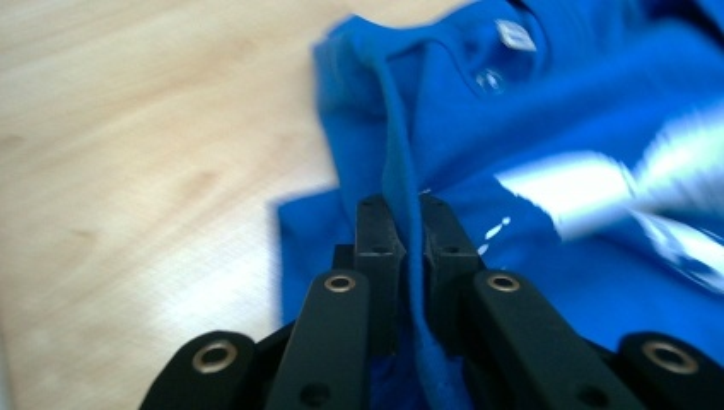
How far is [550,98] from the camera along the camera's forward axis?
139 mm

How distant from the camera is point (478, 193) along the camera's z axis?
123 millimetres

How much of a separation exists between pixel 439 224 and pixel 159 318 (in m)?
0.101

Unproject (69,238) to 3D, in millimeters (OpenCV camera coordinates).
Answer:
(-112, 12, 140)

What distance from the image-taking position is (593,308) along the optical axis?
10.0cm

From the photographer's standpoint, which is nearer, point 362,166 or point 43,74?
point 362,166

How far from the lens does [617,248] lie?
11.4 cm

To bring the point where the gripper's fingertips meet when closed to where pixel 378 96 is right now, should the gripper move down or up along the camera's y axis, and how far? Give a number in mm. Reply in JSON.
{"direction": "up", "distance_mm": 48}

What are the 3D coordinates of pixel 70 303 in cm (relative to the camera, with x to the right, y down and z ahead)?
(-10.3, 3.4, 12.9)

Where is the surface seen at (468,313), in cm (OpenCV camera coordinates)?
(2.1, 2.1, 7.2)

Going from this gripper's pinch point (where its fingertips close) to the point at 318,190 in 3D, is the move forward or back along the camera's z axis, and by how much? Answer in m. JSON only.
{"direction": "forward", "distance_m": 0.024}

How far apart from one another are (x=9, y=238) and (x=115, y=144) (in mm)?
51

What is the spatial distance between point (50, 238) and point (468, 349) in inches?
6.15

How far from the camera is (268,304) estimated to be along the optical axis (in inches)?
4.97

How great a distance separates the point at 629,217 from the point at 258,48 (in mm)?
169

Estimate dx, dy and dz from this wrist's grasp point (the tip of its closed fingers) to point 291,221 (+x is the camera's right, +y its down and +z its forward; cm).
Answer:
(-3.4, -0.2, 1.4)

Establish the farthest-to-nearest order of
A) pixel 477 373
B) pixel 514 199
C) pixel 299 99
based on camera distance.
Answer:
pixel 299 99, pixel 514 199, pixel 477 373

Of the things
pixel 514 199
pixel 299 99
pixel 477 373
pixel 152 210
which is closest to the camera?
pixel 477 373

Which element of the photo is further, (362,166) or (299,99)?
(299,99)

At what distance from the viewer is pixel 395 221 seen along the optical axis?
0.307 feet

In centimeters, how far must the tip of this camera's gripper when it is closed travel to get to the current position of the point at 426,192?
1.9

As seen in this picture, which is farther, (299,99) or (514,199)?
(299,99)

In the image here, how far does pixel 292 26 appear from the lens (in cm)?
18.5

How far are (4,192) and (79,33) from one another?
9.1cm

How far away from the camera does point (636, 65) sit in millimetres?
155

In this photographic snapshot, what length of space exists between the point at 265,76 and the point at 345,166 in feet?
0.229

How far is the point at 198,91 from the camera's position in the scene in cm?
16.9
